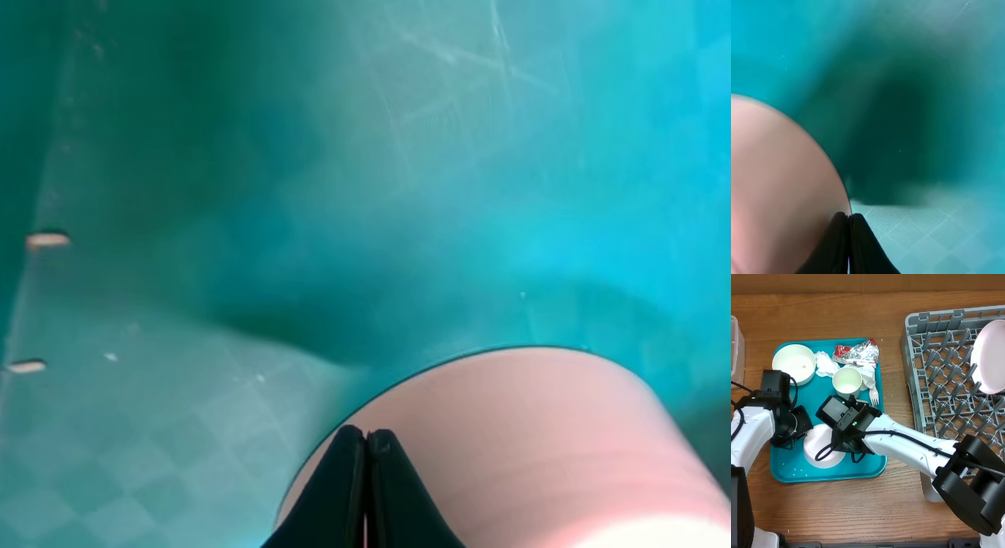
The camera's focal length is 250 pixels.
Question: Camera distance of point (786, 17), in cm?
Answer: 9.3 centimeters

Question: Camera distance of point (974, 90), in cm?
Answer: 9.1 centimeters

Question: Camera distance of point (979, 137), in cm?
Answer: 9.5 centimeters

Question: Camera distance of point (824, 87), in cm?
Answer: 9.8 centimeters

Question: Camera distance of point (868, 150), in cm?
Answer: 10.2 centimeters

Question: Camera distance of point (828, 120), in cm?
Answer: 10.1 centimeters

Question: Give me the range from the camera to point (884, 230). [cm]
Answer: 11.1 centimeters

